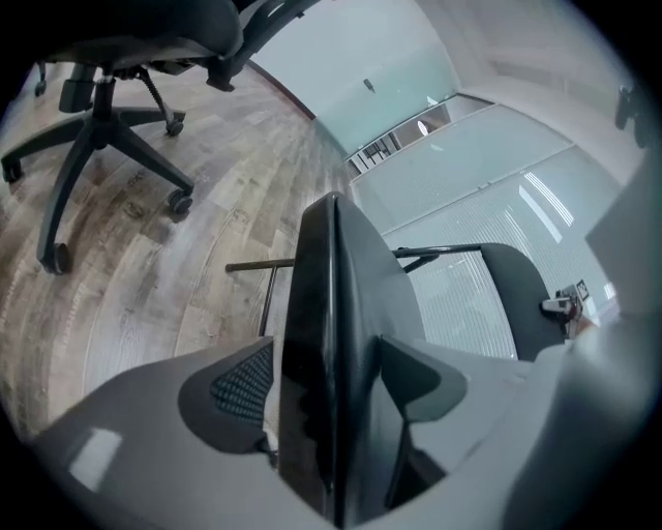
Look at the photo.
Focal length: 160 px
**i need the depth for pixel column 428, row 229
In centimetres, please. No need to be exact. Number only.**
103

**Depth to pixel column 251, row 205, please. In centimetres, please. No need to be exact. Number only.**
57

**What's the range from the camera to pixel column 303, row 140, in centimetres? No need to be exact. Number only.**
129

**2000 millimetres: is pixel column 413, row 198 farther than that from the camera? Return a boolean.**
False

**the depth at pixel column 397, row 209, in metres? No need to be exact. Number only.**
1.30

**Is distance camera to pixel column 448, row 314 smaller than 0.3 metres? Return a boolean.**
False

